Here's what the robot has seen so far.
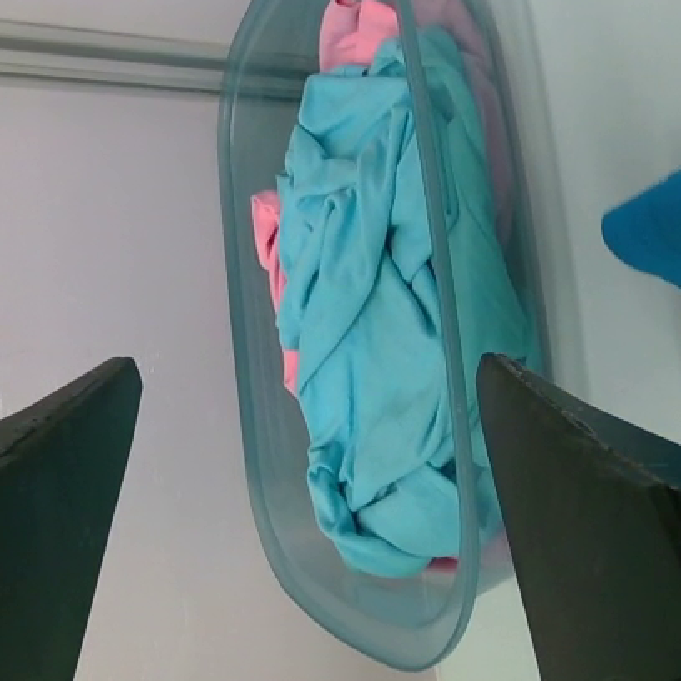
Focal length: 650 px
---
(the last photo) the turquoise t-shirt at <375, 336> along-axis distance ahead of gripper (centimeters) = 11.9
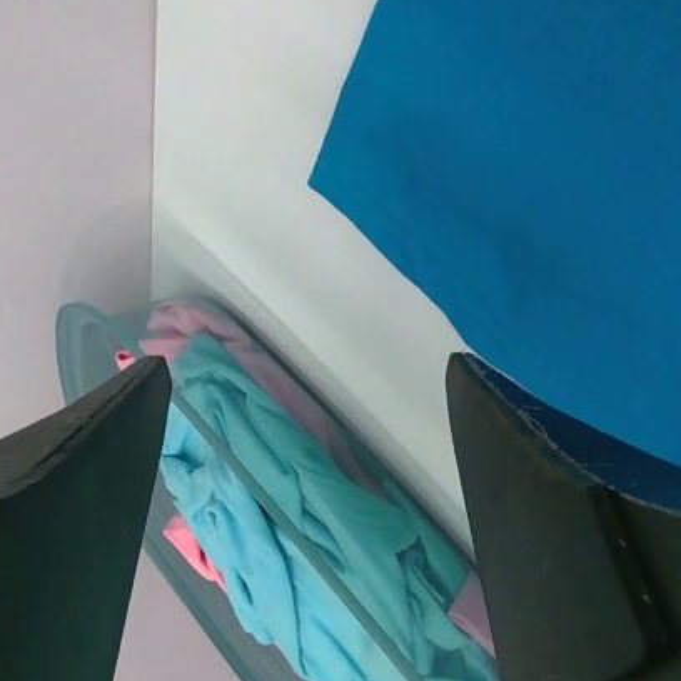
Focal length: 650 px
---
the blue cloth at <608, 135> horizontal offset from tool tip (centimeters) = 8.3 right
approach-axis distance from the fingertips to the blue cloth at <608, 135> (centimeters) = 6.4
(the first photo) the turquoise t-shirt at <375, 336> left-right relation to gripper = right
